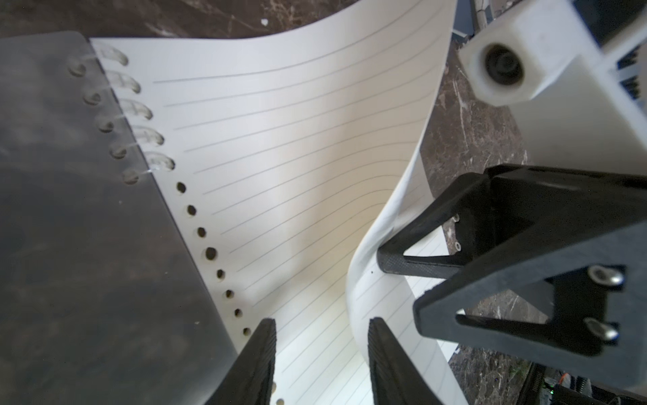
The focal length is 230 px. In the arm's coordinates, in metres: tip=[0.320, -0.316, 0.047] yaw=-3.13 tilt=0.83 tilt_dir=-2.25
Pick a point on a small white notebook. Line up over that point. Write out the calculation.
Small white notebook: at (286, 121)
Going straight down, the gripper lands at: (286, 309)
Gap right in the image ≈ -0.005 m
Gap up in the image ≈ 0.095 m
Image right, in the arm's axes = (cos(yaw), sin(yaw)) = (cos(-3.13), sin(-3.13)) = (-1.000, -0.012)
Image up, in the arm's axes = (-sin(yaw), cos(yaw)) = (0.012, -1.000)
Move = gap right × image right + gap up × image up = -0.005 × (-1.000, -0.012) + 0.095 × (0.012, -1.000) = (0.006, -0.095) m
Goal = tip + move = (0.320, -0.316) + (0.006, -0.095) = (0.326, -0.411) m
Length of the move = √(0.006² + (-0.095)²) = 0.095 m
Lined up before moving (within 0.02 m)? 0.095 ≥ 0.02, so no
